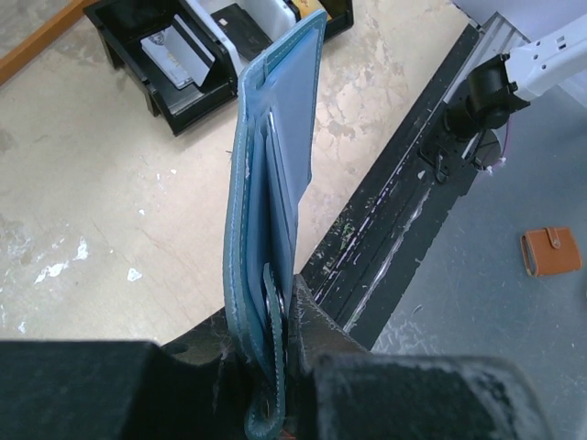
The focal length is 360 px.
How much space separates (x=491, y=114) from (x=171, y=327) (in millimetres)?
545

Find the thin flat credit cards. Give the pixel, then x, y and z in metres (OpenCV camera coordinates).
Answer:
(167,55), at (-0.196, -0.251, 0.529)

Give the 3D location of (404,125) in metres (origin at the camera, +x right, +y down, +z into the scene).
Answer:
(0.186, -0.171, 0.621)

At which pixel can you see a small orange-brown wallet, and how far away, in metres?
[551,250], 0.607 metres

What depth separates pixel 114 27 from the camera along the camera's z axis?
486 millimetres

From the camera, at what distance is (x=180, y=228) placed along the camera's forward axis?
0.49 meters

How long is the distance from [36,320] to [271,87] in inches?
18.08

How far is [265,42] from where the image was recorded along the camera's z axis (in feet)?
1.89

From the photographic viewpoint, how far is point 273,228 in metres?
0.12

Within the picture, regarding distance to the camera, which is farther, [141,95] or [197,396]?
[141,95]

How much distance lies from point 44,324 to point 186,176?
0.830 feet

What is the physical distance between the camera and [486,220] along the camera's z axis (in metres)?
0.61

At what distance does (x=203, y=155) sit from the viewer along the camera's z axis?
1.699 ft

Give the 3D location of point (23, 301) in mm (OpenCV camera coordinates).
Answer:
(-331, 94, 425)

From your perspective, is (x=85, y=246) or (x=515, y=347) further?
(x=515, y=347)

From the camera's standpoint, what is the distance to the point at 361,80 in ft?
2.02

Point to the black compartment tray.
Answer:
(170, 103)

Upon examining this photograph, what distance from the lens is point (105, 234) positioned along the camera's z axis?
46.4 centimetres

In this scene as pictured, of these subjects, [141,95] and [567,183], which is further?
[567,183]

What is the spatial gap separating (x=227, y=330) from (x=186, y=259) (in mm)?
417
